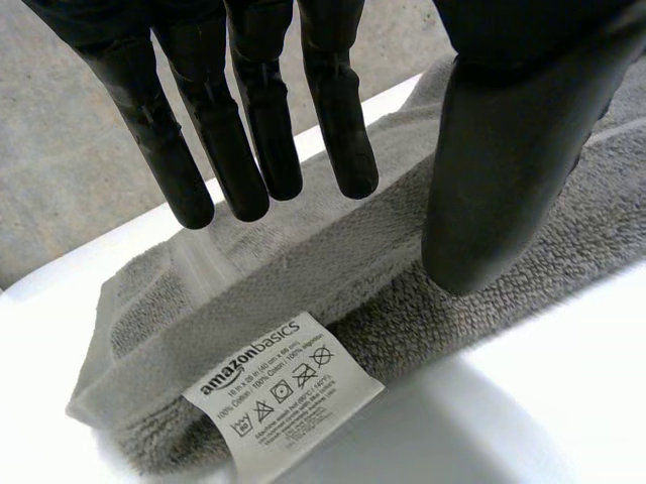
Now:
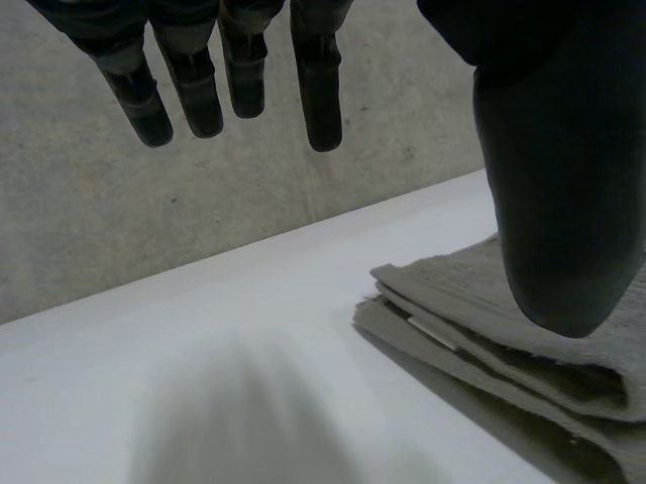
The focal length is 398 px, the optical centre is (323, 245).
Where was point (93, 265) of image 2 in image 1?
[130, 189]
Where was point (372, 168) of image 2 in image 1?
[391, 45]
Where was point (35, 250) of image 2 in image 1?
[74, 181]
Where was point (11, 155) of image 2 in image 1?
[24, 88]
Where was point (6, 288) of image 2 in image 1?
[59, 221]
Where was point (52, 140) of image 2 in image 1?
[58, 65]
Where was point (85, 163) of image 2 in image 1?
[96, 86]
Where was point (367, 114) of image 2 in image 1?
out of view
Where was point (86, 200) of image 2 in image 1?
[107, 124]
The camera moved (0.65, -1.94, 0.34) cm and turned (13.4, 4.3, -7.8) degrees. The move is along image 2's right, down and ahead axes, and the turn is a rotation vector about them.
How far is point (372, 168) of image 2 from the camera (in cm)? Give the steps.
Same point in image 1: (391, 45)
Lens distortion: small
With the camera's turn undone = (391, 45) rotated by (-13.4, -4.3, 7.8) degrees = (374, 160)
Shift in y = 160 − 168 = -8 px, too small to triangulate
Estimated depth ≈ 71.2 cm
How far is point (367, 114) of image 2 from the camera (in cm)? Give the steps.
Same point in image 1: out of view, so can't triangulate
Estimated depth ≈ 69.1 cm
